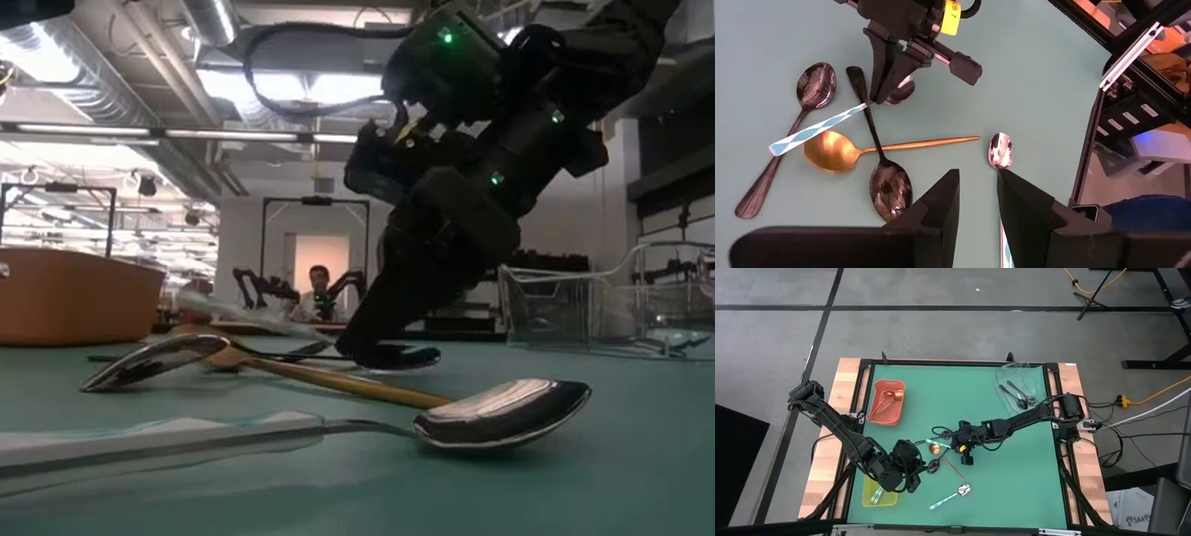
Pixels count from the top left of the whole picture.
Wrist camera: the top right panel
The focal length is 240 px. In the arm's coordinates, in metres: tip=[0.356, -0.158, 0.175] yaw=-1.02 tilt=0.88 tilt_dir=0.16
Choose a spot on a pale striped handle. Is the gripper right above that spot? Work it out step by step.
Pale striped handle: pixel (819, 130)
Spot straight below the gripper: (896, 219)
Gap right in the image ~ -0.090 m
Gap up in the image ~ 0.082 m
Image right, in the arm's axes = (cos(yaw), sin(yaw)) = (cos(-1.02), sin(-1.02)) = (0.523, -0.852)
Image up, in the arm's axes = (-sin(yaw), cos(yaw)) = (0.852, 0.523)
Move = gap right * image right + gap up * image up = -0.090 * (0.523, -0.852) + 0.082 * (0.852, 0.523) = (0.023, 0.120) m
Target = tip + move = (0.356, -0.158) + (0.023, 0.120) = (0.379, -0.038) m
Distance to move = sqrt(0.023**2 + 0.120**2) = 0.122 m
Lined up (within 0.02 m)? 0.122 >= 0.02, so no
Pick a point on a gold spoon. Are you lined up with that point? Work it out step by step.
Gold spoon: pixel (834, 152)
Spot straight below the gripper: (896, 219)
Gap right in the image ~ -0.072 m
Gap up in the image ~ 0.059 m
Image right, in the arm's axes = (cos(yaw), sin(yaw)) = (cos(-1.02), sin(-1.02)) = (0.523, -0.852)
Image up, in the arm's axes = (-sin(yaw), cos(yaw)) = (0.852, 0.523)
Move = gap right * image right + gap up * image up = -0.072 * (0.523, -0.852) + 0.059 * (0.852, 0.523) = (0.013, 0.092) m
Target = tip + move = (0.356, -0.158) + (0.013, 0.092) = (0.369, -0.066) m
Distance to move = sqrt(0.013**2 + 0.092**2) = 0.093 m
Lined up (within 0.02 m)? 0.093 >= 0.02, so no
